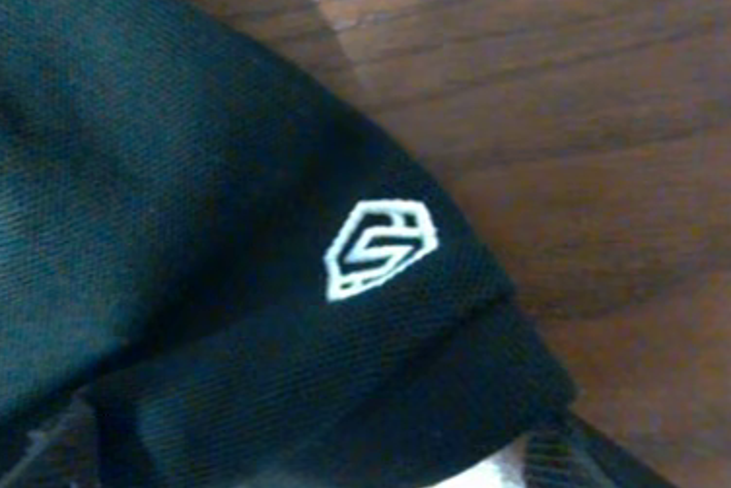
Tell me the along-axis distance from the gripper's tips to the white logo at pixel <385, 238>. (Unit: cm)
1.3cm
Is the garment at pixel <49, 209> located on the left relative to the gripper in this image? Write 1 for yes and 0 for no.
1
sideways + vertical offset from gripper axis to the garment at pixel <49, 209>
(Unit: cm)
4.0cm left / 3.2cm up
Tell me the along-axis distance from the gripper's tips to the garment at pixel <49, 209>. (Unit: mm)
16mm
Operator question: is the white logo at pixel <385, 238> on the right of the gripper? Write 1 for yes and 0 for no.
1
